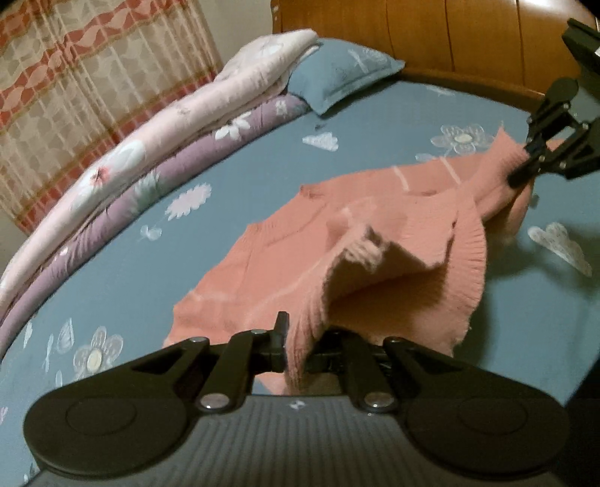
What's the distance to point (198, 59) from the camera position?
183.0 cm
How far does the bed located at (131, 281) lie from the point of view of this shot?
56.0 cm
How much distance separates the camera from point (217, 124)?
82.3 cm
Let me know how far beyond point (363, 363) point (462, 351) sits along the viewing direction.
18.6 cm
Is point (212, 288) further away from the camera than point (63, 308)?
No
